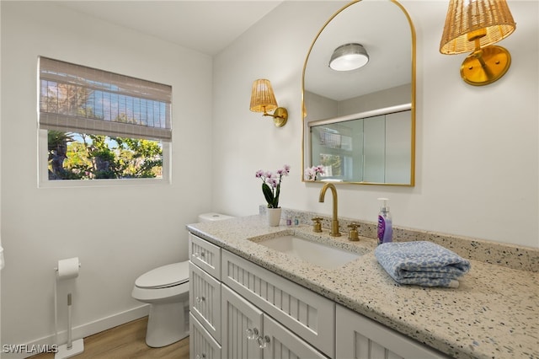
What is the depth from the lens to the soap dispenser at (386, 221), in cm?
101.5
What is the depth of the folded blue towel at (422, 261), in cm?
67.9
